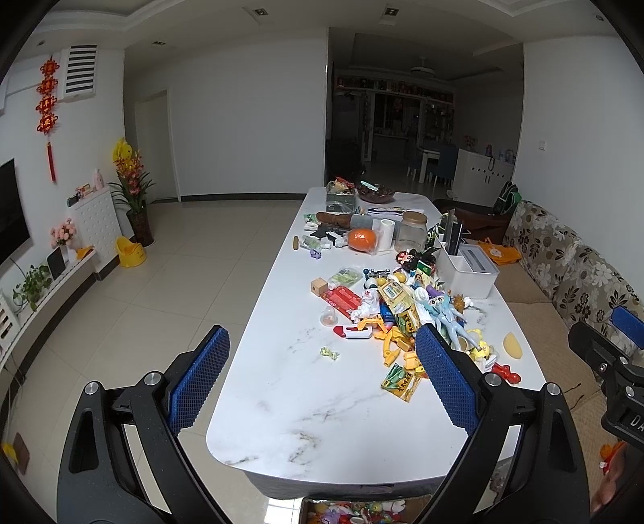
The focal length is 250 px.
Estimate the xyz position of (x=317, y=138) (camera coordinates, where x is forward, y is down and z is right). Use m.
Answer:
(3.070, -1.668, -0.088)

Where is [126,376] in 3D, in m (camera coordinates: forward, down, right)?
(1.047, 0.713, -1.232)

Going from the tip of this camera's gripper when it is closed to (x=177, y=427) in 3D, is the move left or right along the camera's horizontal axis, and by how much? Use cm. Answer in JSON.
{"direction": "left", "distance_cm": 5.1}

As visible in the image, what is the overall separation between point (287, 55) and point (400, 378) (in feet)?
11.837

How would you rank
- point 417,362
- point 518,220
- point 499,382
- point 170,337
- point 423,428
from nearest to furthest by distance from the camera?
point 499,382 → point 423,428 → point 417,362 → point 170,337 → point 518,220

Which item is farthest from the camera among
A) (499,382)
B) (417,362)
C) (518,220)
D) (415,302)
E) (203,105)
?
(203,105)

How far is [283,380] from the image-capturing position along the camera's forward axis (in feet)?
1.549

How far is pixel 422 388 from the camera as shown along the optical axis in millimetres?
449

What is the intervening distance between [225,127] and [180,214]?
141.2cm

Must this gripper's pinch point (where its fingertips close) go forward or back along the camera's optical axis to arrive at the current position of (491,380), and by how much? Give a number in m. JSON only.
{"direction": "back", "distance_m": 0.064}

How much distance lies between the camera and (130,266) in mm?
2007

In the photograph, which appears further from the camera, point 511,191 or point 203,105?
point 203,105

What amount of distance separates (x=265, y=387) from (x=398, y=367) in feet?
0.929

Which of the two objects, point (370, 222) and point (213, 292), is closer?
point (370, 222)

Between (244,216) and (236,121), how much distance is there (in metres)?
1.414

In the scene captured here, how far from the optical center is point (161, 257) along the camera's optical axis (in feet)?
7.105

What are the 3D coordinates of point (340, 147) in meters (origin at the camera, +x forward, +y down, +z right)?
(3.378, -1.676, 0.236)

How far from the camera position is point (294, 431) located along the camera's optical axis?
1.231ft

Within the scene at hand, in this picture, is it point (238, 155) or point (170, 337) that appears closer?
point (170, 337)

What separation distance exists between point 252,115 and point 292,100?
596mm

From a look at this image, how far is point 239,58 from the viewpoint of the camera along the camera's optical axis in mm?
2402

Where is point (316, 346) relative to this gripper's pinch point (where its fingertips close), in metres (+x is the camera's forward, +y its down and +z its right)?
(0.424, 0.163, -0.019)

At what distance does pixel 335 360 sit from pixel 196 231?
2719 millimetres

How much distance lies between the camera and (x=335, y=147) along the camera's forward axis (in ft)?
11.076

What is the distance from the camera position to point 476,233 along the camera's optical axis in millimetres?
1901

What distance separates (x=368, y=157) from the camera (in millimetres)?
6097

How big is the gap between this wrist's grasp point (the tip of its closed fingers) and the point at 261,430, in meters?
0.387
